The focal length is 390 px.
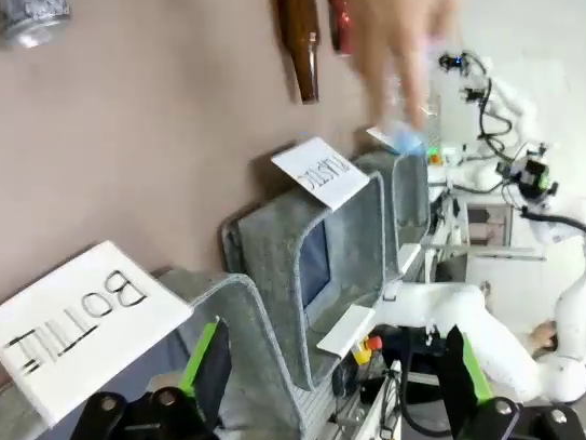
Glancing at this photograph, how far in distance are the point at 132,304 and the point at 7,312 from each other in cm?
9.3

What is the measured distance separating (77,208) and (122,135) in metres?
0.07

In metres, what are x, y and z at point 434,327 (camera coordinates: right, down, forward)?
(0.336, 0.252, 0.865)

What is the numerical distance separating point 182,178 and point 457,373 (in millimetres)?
325

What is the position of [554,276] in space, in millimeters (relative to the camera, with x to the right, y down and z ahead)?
(2265, 462, 2852)

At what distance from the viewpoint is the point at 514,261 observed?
9.856 ft

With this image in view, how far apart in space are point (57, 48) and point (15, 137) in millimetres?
78

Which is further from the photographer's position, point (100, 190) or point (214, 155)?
point (214, 155)

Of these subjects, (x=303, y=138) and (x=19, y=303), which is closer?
(x=19, y=303)

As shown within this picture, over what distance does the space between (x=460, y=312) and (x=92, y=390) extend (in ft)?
2.59

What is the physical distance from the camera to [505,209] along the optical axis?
100.51 inches

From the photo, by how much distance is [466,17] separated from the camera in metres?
2.81

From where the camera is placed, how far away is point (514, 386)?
73.9cm

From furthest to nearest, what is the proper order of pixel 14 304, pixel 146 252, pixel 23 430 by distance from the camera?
pixel 146 252, pixel 14 304, pixel 23 430

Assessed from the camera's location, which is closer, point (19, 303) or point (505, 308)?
point (19, 303)

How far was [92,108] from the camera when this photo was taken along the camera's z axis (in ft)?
0.93

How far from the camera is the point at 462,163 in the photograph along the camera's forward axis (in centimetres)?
196.2

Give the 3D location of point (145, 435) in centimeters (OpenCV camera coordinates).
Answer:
(-4.0, 5.6, 8.8)

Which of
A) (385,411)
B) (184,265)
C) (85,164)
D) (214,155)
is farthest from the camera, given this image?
(385,411)

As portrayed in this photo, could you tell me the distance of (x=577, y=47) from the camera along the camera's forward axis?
2398 millimetres

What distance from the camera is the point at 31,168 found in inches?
9.50

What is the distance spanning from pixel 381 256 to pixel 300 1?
16.58 inches

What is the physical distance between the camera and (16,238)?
9.18 inches
